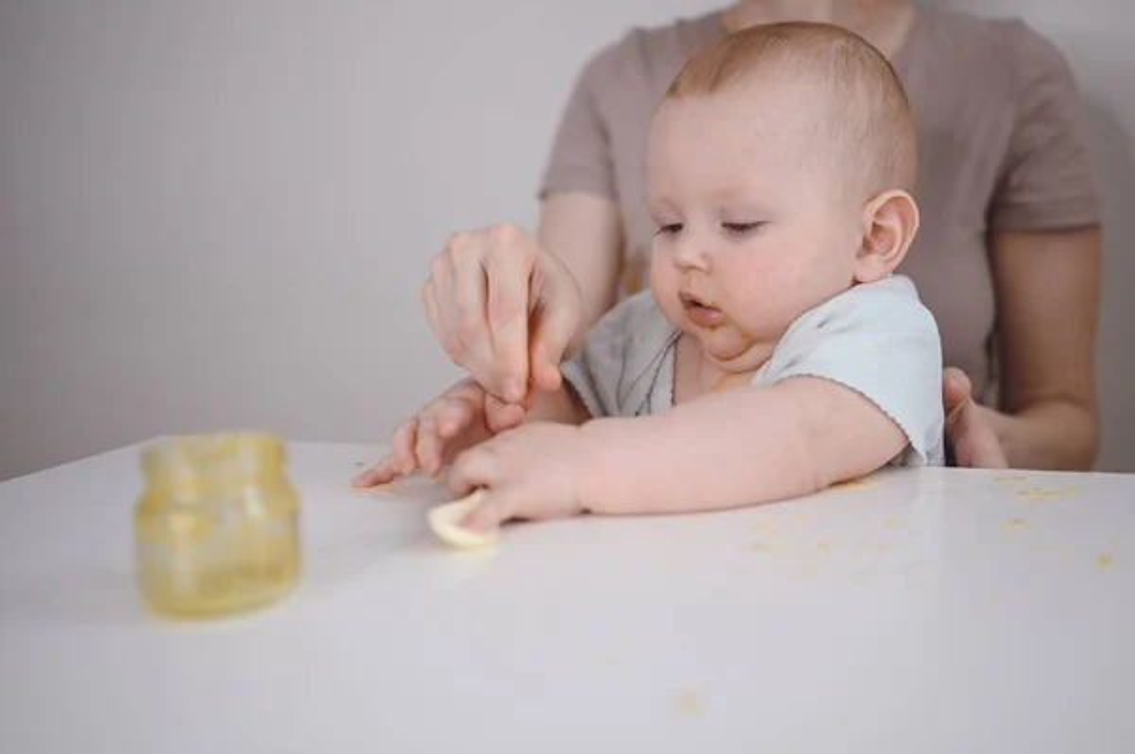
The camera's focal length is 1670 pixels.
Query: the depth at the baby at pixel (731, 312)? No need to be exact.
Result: 84 centimetres
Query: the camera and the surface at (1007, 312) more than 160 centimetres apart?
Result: no
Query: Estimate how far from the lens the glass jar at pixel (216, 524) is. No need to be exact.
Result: 55 centimetres
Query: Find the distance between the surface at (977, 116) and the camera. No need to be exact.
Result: 110 centimetres
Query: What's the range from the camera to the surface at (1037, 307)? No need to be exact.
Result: 110 centimetres
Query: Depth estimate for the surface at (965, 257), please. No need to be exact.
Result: 108 centimetres
